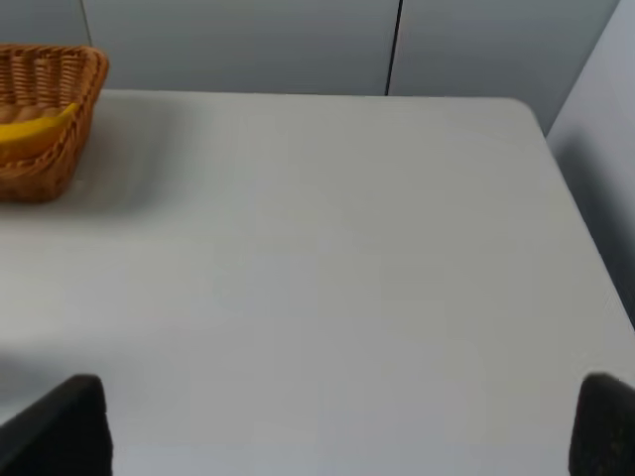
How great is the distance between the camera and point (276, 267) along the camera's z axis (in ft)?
1.70

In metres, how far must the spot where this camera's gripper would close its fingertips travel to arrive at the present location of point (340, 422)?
0.32

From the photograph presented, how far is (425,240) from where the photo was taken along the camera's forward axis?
554mm

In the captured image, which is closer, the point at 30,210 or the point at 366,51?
the point at 30,210

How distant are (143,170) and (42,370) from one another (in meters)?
0.23

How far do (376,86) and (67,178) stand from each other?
41.6 centimetres

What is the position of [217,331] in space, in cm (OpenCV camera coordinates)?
(-7.9, 7.2, 46.9)

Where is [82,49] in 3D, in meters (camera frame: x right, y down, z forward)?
(-0.241, -0.194, 0.621)

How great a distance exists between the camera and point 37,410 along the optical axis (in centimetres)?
10.2

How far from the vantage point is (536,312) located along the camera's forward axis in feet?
1.66

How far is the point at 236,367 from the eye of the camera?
44.9 cm

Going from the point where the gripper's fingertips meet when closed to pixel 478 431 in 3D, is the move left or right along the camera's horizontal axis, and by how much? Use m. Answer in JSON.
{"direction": "right", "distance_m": 0.109}

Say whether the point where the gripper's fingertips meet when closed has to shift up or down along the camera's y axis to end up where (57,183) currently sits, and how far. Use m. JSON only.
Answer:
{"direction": "up", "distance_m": 0.079}

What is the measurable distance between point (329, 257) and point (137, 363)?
182 millimetres

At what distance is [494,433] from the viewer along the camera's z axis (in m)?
0.43

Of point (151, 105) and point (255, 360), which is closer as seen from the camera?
point (255, 360)

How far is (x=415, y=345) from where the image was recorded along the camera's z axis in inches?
18.67

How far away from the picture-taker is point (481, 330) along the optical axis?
48.8 cm

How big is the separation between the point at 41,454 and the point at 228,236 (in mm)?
442

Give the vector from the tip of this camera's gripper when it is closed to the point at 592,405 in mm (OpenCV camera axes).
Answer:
(51, 2, -1)

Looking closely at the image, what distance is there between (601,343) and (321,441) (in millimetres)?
243

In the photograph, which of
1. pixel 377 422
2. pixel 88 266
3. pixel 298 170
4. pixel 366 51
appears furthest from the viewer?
pixel 366 51

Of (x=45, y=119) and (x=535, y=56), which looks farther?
(x=535, y=56)

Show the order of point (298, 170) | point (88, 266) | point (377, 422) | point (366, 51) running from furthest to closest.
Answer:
point (366, 51)
point (298, 170)
point (88, 266)
point (377, 422)

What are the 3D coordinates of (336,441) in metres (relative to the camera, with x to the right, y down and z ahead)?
(0.012, 0.139, 0.416)

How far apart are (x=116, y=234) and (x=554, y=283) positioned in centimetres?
38.4

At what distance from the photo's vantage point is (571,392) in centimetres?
45.6
